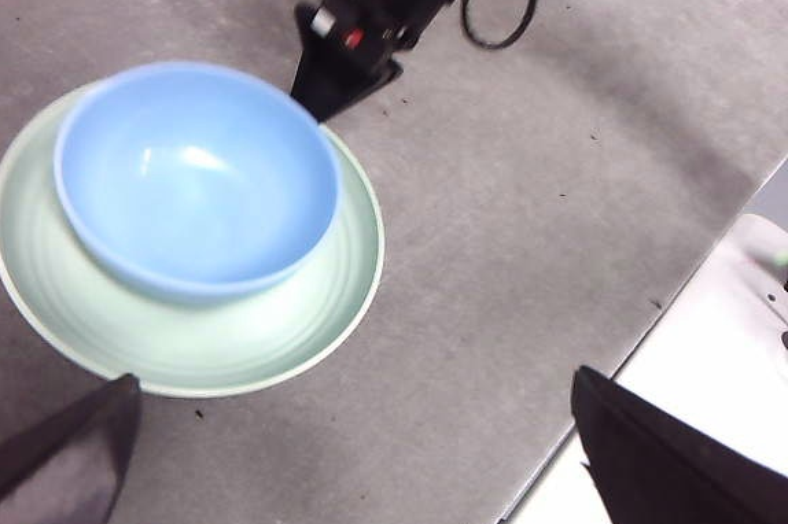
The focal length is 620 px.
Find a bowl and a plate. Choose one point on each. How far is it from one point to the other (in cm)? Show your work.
Bowl: at (191, 176), depth ≈ 32.4 cm
Plate: at (254, 335), depth ≈ 30.1 cm
Difference in the image plane ≈ 8.7 cm
Depth difference = 32.4 - 30.1 = 2.3 cm
Distance = √(difference in the image plane² + depth difference²) = √(8.7² + 2.3²) = 9.0 cm
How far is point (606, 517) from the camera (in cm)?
35.3
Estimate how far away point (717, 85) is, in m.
0.615
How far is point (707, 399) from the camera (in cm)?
40.7
